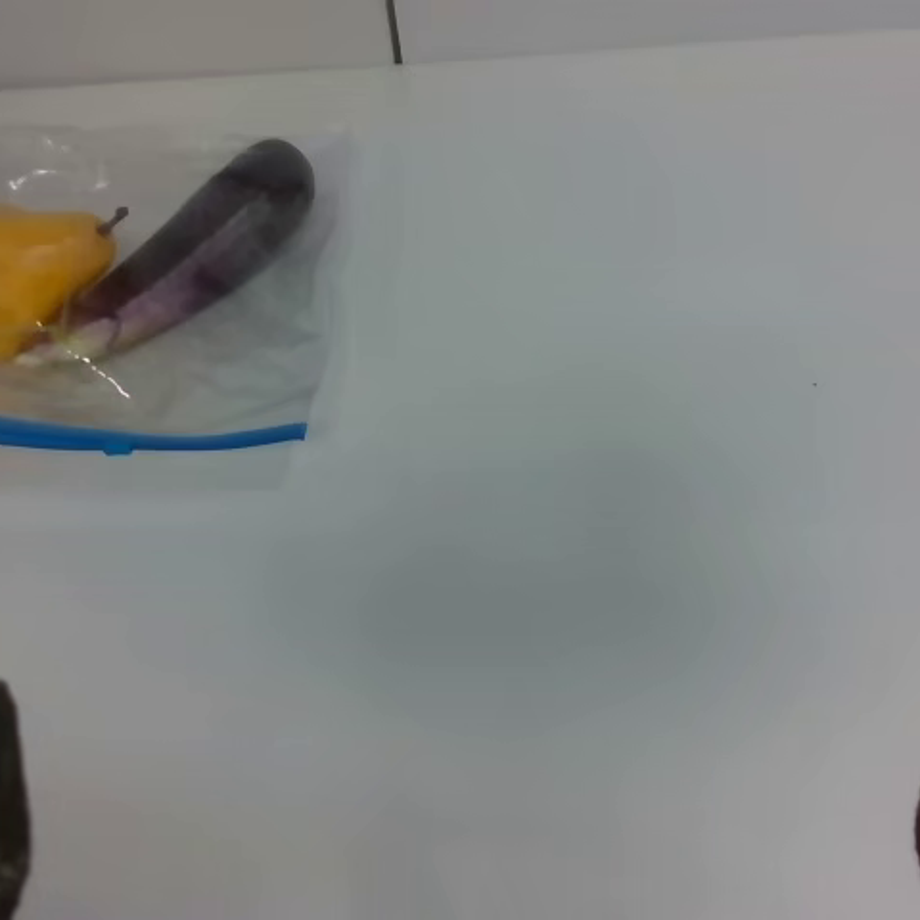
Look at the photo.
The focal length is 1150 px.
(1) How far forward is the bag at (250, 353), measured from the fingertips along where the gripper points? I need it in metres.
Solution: 0.424 m
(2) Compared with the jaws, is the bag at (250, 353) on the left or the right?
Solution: left
